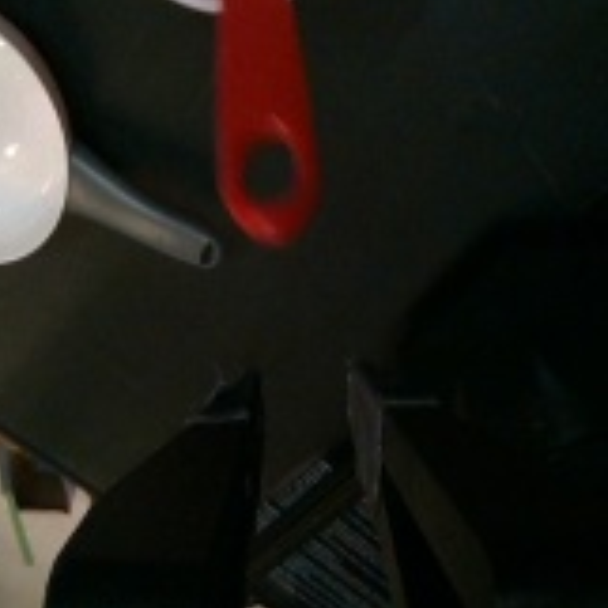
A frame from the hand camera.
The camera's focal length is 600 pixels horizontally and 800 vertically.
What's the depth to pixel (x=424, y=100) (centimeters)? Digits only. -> 32.2
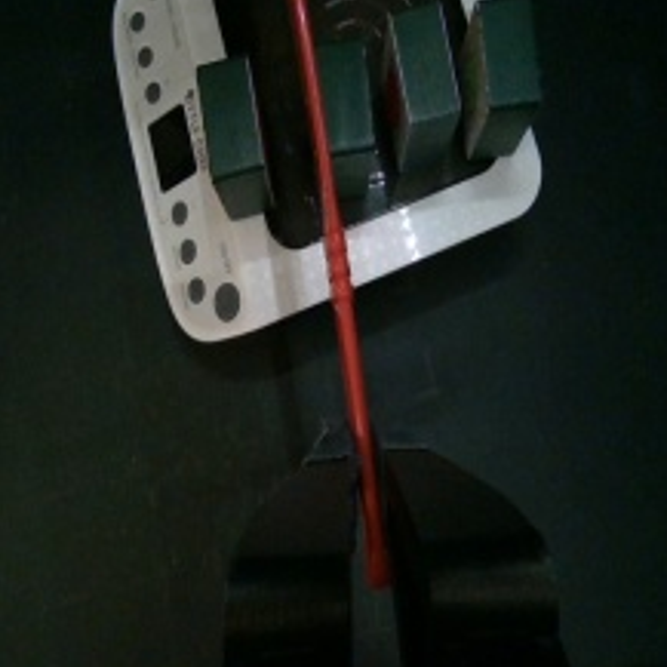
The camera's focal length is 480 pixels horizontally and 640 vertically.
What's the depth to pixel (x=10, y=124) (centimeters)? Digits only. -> 25.9
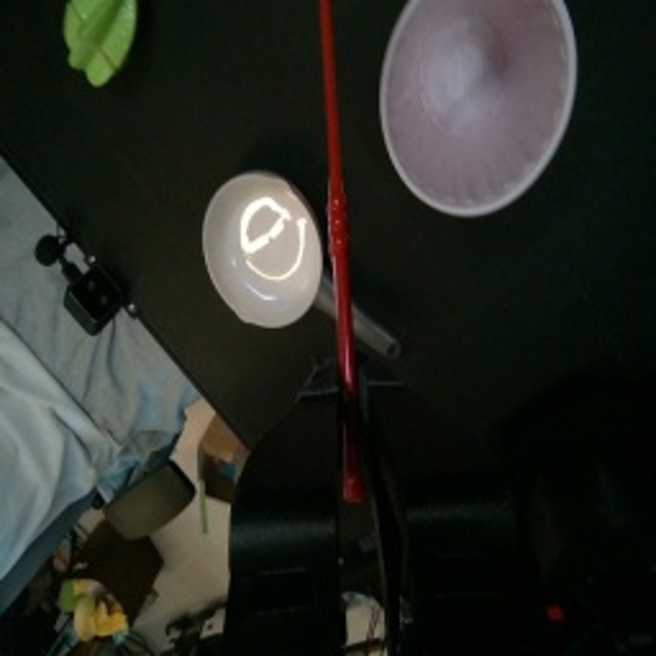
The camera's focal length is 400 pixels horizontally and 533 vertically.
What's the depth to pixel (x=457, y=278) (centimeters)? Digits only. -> 36.4
